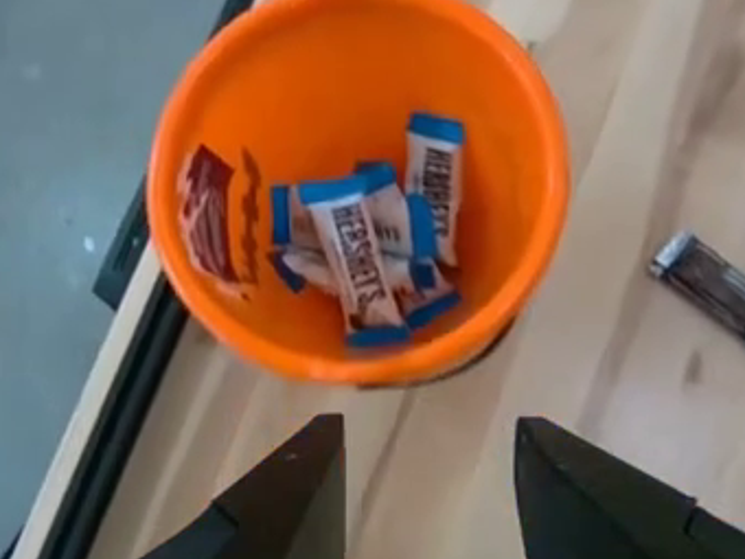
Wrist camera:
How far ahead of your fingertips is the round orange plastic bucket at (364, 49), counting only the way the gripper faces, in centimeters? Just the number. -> 25.3
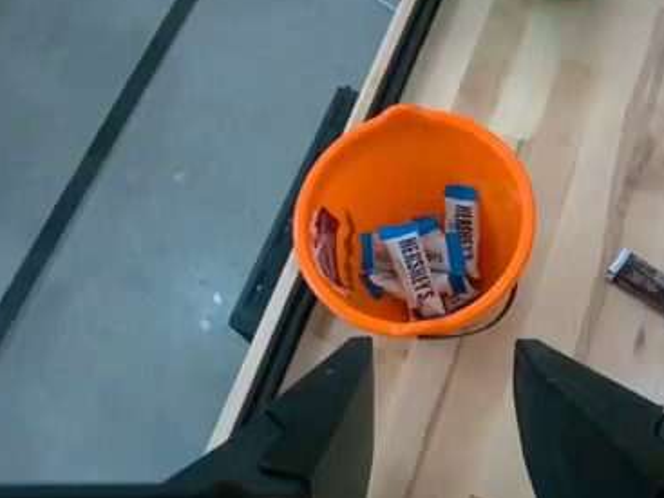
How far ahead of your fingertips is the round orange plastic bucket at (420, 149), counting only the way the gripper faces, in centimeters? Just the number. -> 36.9
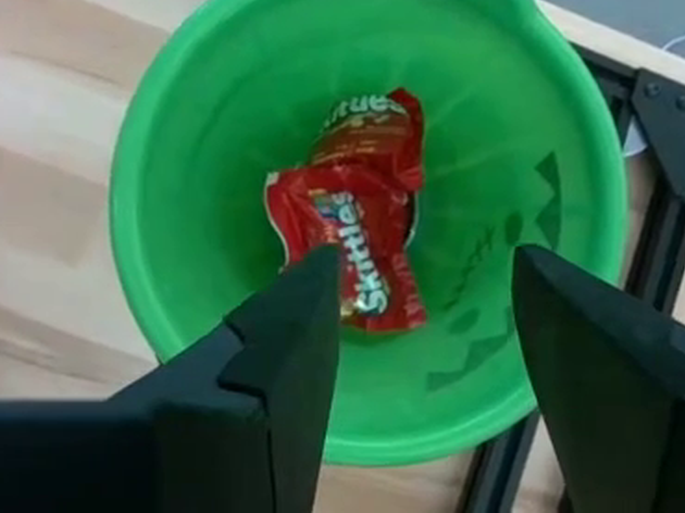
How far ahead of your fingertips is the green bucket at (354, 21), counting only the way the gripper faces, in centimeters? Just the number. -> 14.4
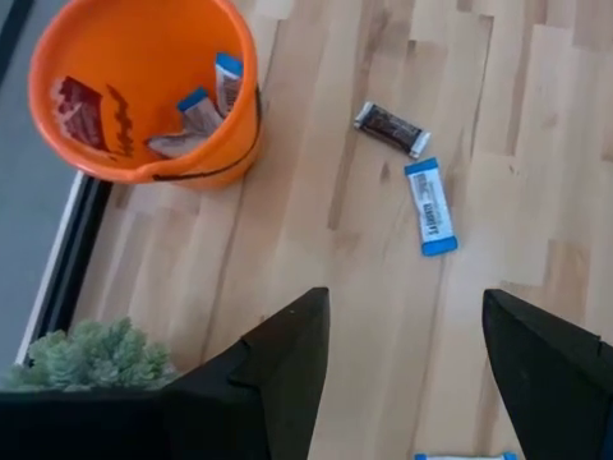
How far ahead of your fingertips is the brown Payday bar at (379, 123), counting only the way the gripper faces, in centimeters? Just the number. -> 34.6
